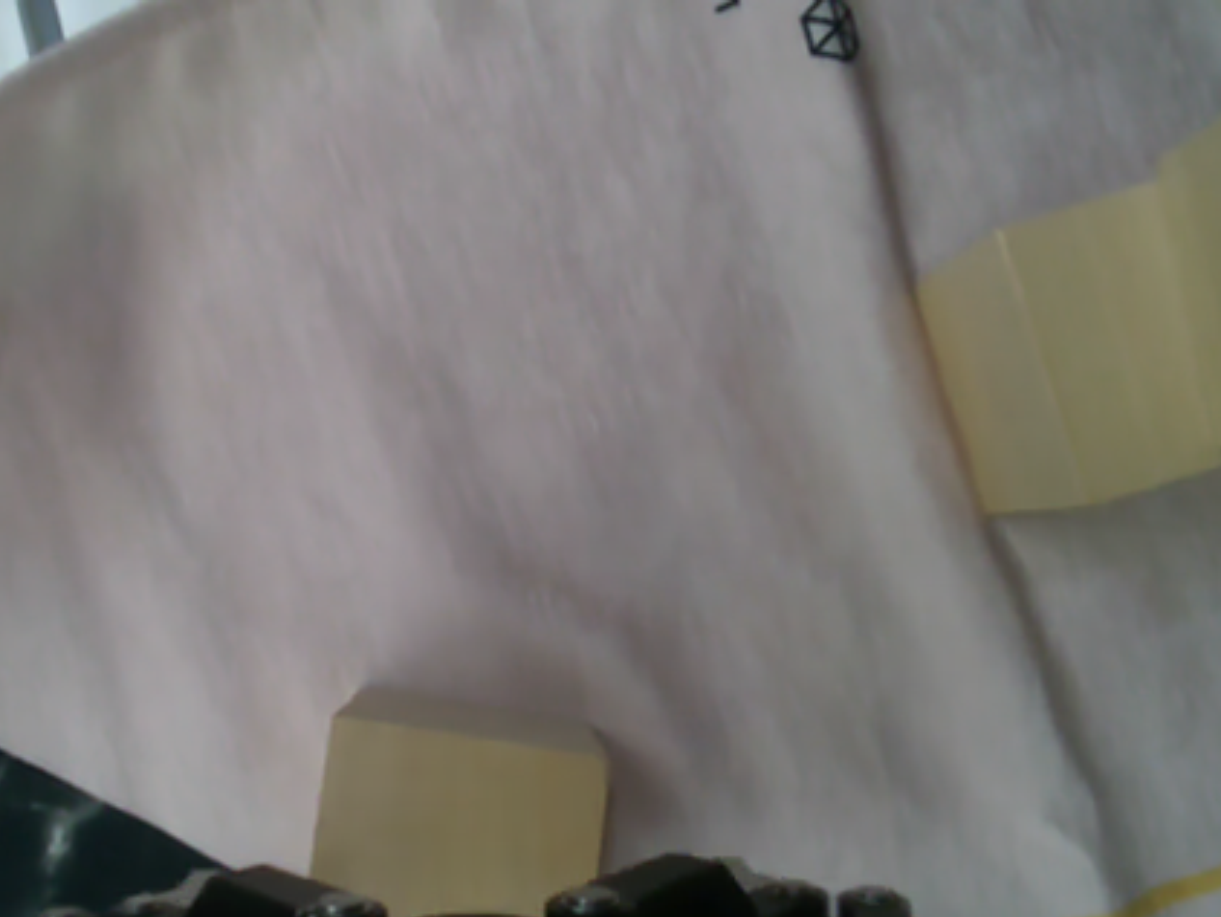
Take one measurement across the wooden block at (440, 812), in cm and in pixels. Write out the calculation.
Actual size: about 5.8 cm
Edges: (321, 794), (599, 837)
Size in pixels = sqrt((599 - 321)^2 + (837 - 794)^2) = 281 px
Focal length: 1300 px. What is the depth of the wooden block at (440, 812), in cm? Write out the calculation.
Depth = focal length * actual size / size in pixels = 1300 * 5.8 / 281 = 26.8 cm
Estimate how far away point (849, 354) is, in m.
0.326
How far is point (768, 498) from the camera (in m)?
0.326
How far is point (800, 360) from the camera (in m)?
0.327
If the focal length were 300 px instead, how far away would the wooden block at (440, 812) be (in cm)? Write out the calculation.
Depth = focal length * actual size / size in pixels = 300 * 5.8 / 281 = 6.2 cm
